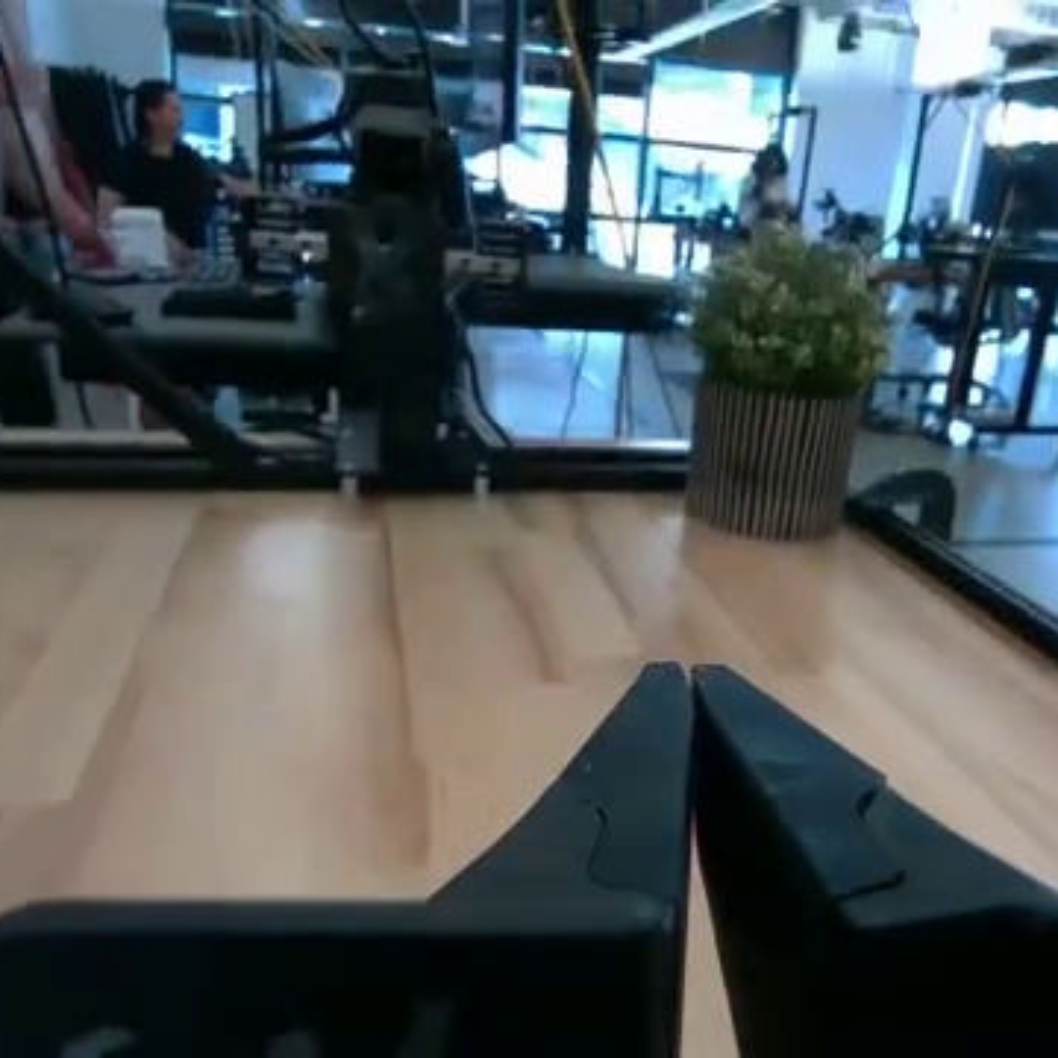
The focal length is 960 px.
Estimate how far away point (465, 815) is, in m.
0.393
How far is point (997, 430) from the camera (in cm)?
490.9
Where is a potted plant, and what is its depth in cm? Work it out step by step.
Location: (786, 312)
Edges: (785, 539), (791, 231)
Apparent size = √((791 − 785)² + (539 − 231)²) = 308 px
True size ≈ 23.8 cm
Depth = focal length × true size / apparent size = 960 × 23.8 / 308 = 74.2 cm
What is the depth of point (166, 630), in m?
0.522
